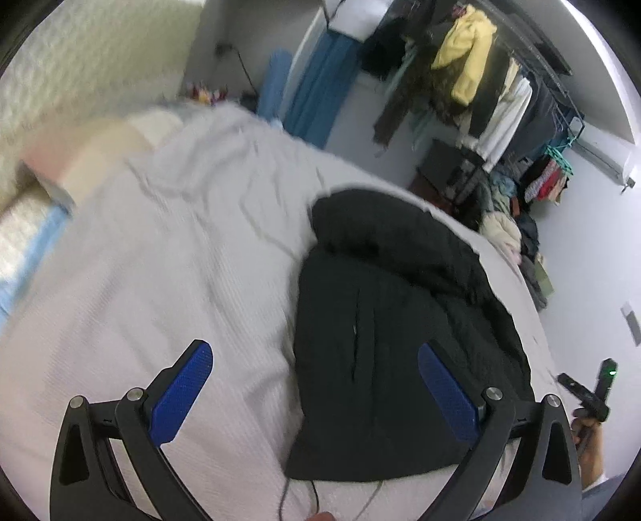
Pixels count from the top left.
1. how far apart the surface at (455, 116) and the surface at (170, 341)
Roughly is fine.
1.8 m
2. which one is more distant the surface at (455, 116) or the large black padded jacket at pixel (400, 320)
the surface at (455, 116)
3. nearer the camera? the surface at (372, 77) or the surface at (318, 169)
the surface at (318, 169)
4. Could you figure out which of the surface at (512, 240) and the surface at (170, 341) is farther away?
the surface at (512, 240)
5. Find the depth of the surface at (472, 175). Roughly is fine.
1.7 m
